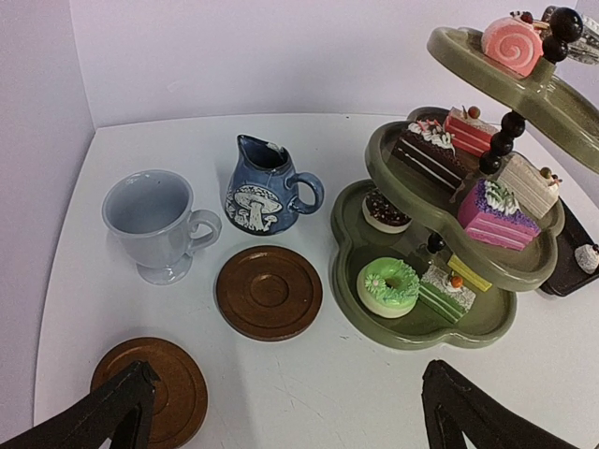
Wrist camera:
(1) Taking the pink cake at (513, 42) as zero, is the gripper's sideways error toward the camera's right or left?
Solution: Left
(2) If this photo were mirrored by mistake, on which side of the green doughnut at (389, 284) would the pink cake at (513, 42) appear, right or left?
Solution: Left
